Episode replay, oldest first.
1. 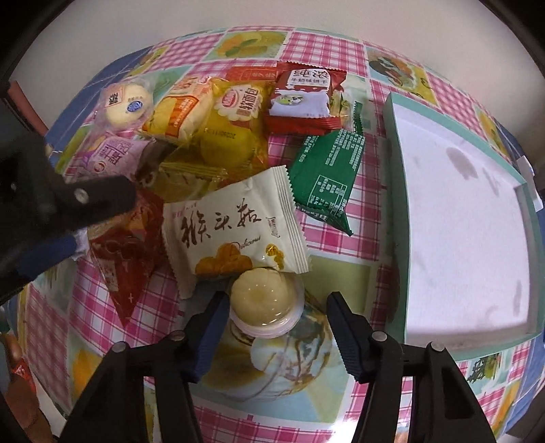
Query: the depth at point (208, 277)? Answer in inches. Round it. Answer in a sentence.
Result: It's about 4 inches away.
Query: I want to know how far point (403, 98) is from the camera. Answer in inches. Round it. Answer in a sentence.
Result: Its depth is about 6 inches.
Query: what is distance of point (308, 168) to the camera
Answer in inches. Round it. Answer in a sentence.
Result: The camera is 5 inches from point (308, 168).
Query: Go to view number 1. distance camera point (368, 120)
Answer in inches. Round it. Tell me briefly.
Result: About 7 inches.
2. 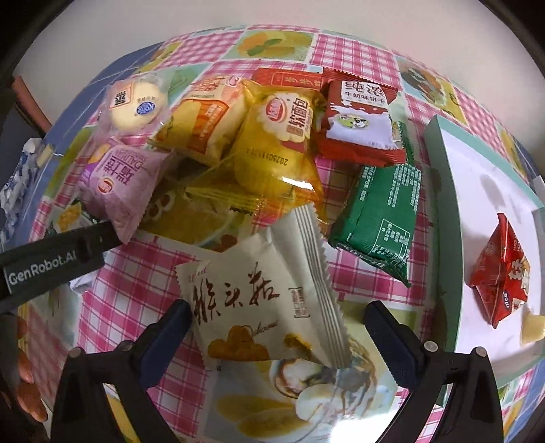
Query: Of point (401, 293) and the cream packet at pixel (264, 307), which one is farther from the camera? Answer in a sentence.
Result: Point (401, 293) is more distant.
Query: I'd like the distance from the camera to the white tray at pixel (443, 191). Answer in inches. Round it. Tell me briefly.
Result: Close to 5 inches.
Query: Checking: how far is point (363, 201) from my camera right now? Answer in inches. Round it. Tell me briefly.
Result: Roughly 4 inches from the viewpoint.
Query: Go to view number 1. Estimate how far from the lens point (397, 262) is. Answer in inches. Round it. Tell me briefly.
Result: Estimated at 5 inches.
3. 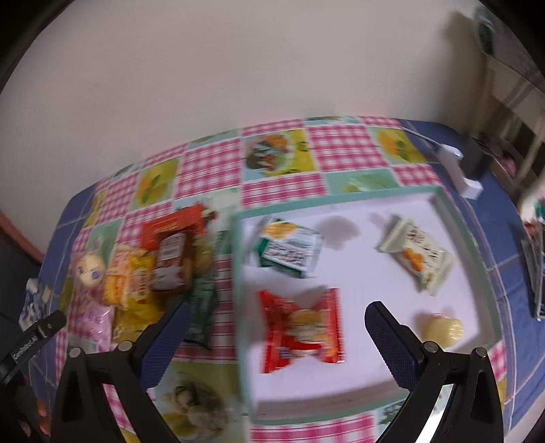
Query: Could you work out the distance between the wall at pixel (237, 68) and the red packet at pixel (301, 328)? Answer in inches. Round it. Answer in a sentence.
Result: It's about 16 inches.
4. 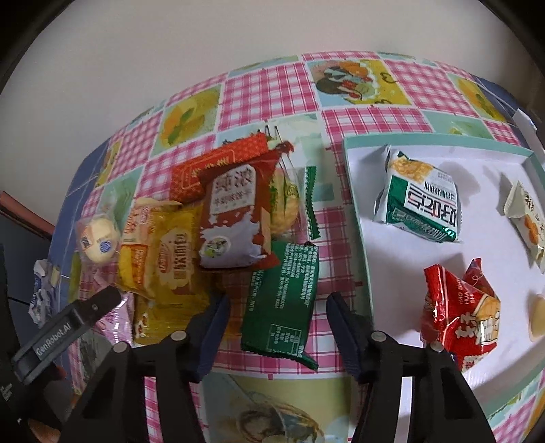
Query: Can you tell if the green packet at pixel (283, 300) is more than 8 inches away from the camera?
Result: no
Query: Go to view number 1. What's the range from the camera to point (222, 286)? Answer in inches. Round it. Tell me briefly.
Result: Roughly 5 inches from the viewpoint.
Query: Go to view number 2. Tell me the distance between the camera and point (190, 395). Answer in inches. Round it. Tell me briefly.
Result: Depth: 4 inches.
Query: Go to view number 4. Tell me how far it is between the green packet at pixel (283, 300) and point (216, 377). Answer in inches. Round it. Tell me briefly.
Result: ~4 inches
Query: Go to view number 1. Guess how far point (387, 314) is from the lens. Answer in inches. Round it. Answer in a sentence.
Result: The camera is 5 inches from point (387, 314).
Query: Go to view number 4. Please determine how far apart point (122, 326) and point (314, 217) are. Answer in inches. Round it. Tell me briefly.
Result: Somewhere around 8 inches.
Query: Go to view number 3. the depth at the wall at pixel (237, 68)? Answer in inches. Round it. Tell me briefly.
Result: 11 inches, roughly.
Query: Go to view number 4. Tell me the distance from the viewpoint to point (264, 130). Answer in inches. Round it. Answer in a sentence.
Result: The depth is 8 inches.
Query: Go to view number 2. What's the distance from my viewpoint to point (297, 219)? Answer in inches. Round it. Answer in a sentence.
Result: I'd estimate 3 inches.
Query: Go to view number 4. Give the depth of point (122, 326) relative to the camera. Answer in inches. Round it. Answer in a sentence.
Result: It's 6 inches away.
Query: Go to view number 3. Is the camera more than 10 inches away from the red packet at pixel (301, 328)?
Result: no
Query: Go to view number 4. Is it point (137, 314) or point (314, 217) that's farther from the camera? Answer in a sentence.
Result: I think point (137, 314).
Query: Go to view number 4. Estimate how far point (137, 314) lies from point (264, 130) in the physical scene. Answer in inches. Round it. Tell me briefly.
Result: 9 inches or so.
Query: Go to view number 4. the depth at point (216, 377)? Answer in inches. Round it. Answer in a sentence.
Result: It's roughly 5 inches from the lens.
